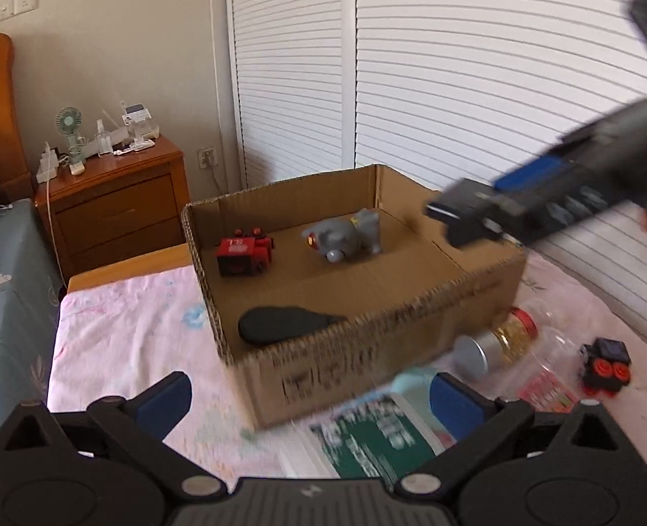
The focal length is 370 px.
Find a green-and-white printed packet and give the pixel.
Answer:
(365,442)

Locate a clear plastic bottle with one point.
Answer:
(546,377)

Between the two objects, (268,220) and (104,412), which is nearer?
(104,412)

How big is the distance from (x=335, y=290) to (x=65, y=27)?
136.6 centimetres

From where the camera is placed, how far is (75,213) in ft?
2.949

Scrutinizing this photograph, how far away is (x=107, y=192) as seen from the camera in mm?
935

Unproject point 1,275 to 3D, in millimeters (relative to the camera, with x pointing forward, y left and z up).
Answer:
(562, 669, -12)

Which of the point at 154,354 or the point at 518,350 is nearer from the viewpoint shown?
the point at 518,350

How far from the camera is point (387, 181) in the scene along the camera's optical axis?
1.499 feet

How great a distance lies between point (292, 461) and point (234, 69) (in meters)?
1.455

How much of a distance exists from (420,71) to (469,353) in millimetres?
559

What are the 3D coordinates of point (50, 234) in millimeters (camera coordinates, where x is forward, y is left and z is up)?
(861, 777, 96)

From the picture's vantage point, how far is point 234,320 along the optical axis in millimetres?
311

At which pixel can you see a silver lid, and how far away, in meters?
(491, 347), 0.252 meters

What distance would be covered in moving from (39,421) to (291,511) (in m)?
0.065

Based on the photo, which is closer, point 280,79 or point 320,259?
point 320,259

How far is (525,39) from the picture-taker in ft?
1.394

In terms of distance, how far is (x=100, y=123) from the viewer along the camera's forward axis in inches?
39.43

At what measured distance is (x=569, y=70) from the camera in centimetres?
39.1

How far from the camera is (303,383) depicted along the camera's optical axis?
227 millimetres
